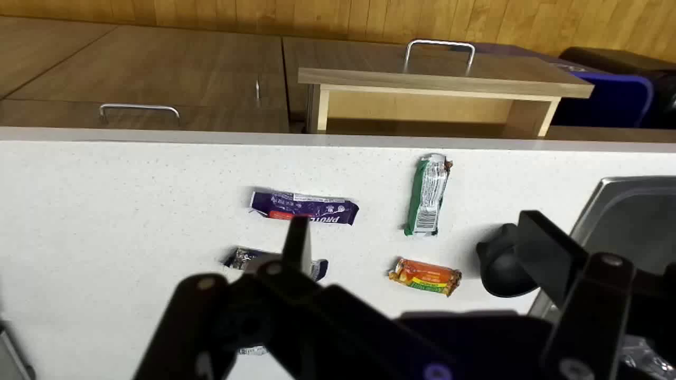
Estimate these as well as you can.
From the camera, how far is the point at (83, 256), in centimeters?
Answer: 53.1
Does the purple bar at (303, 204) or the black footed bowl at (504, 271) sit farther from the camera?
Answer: black footed bowl
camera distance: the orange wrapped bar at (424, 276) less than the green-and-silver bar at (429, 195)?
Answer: Nope
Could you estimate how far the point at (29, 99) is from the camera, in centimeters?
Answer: 59.4
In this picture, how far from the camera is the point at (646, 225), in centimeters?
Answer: 66.9
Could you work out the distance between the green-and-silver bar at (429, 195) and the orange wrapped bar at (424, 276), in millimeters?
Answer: 167
